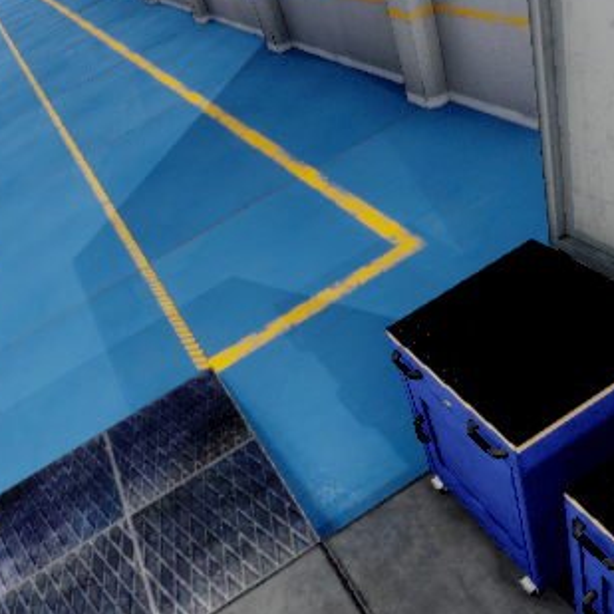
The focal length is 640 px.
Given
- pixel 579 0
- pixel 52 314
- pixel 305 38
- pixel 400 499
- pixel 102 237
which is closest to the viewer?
pixel 579 0

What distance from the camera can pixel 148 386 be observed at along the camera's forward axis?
17.1 feet

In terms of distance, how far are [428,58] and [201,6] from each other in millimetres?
7895

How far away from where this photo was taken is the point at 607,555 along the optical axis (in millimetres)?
2033

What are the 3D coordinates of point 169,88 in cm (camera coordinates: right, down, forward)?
(-240, -376, 1076)

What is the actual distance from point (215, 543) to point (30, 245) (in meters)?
5.61

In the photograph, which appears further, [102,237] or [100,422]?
[102,237]

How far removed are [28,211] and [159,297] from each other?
3.86 metres

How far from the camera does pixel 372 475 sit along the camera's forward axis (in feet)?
13.0

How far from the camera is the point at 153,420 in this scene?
485cm

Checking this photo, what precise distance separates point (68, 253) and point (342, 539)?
17.6ft

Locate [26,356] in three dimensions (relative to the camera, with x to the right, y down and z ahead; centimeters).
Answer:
(-279, 49, 609)

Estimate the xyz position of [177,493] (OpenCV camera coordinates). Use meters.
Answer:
(-0.87, 1.24, 4.16)

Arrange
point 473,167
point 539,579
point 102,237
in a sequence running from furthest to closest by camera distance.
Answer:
point 102,237, point 473,167, point 539,579

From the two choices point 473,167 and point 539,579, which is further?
point 473,167

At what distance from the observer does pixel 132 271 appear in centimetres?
667

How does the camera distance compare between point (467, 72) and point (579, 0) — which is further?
point (467, 72)

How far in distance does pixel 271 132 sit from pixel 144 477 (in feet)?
16.9

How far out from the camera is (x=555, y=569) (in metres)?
2.83

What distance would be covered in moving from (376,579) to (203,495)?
51.3 inches

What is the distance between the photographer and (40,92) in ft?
44.1

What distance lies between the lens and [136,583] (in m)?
3.70

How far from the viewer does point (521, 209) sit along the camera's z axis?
5451 mm
